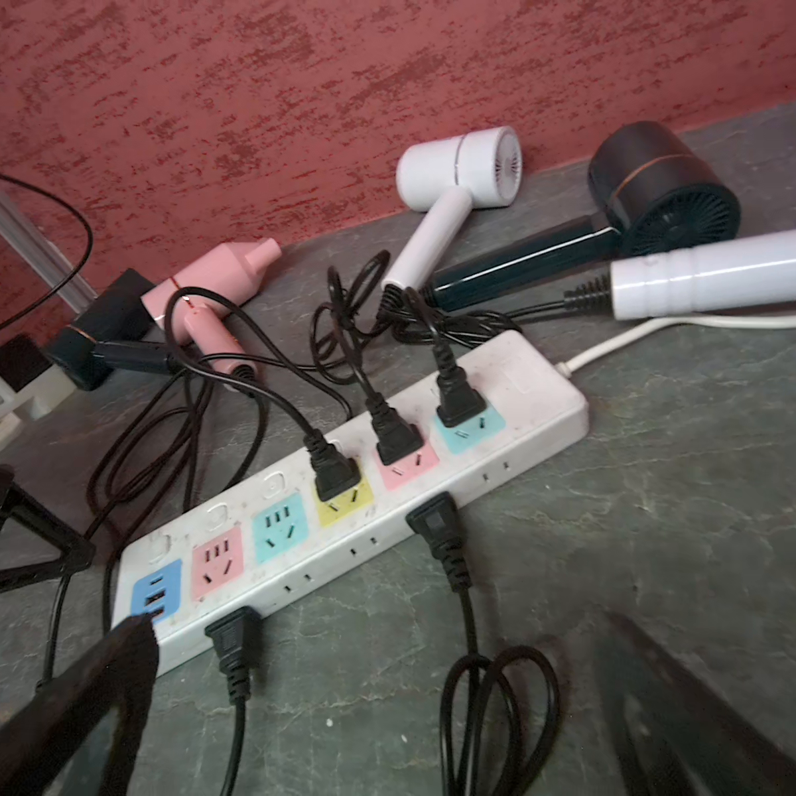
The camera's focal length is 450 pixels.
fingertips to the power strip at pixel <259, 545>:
181 millimeters
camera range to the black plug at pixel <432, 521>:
238 millimeters
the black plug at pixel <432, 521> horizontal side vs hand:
right
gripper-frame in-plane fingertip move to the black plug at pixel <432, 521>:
right: 30 millimeters / down: 76 millimeters
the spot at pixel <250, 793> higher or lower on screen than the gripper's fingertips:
lower
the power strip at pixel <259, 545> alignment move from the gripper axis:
left: 68 millimeters / down: 104 millimeters
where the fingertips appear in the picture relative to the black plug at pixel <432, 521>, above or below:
below
